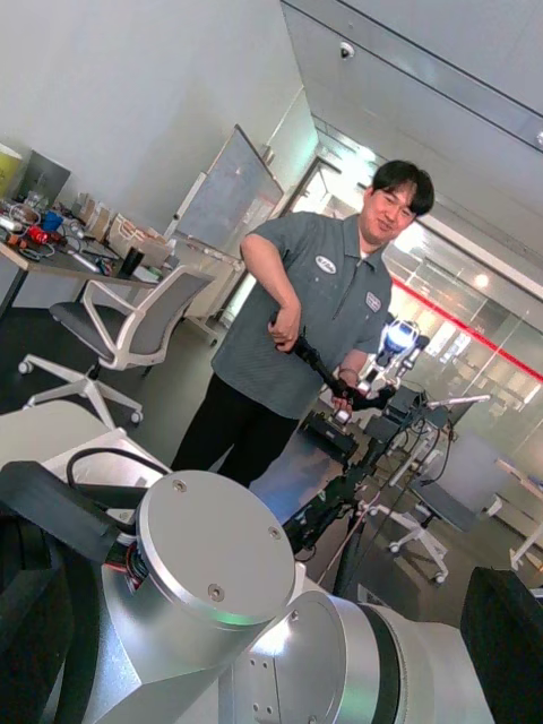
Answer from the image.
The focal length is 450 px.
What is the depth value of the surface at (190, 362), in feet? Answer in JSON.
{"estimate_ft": 13.5}
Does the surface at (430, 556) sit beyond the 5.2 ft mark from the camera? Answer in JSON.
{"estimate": true}
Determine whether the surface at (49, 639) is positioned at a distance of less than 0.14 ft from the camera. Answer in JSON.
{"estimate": false}
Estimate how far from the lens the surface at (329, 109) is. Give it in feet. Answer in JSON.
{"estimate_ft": 14.4}
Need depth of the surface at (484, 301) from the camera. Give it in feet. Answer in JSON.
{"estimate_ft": 15.8}
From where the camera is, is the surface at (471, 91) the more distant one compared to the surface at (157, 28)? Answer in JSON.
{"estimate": true}
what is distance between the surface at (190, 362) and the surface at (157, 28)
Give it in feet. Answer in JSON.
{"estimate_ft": 8.2}
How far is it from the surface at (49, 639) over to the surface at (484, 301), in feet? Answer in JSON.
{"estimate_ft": 17.6}
